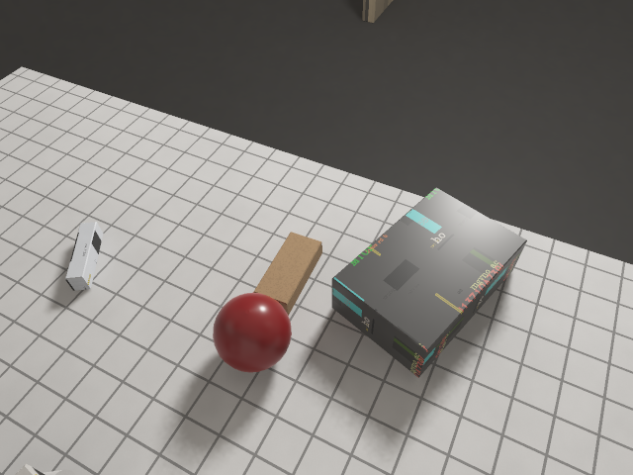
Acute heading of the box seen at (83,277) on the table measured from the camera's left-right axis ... 84 degrees
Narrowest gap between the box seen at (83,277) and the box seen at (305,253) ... 14.3 centimetres
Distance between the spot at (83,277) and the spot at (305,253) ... 18.4 centimetres
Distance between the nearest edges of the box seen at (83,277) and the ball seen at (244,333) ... 13.0 centimetres
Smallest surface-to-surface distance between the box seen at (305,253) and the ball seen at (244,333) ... 1.0 centimetres
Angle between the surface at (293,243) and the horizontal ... 0 degrees
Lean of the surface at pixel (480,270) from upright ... 90 degrees
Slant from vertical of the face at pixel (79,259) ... 90 degrees
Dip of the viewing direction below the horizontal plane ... 50 degrees
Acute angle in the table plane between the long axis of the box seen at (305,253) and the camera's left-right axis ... 66 degrees
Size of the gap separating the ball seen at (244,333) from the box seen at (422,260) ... 4.1 centimetres
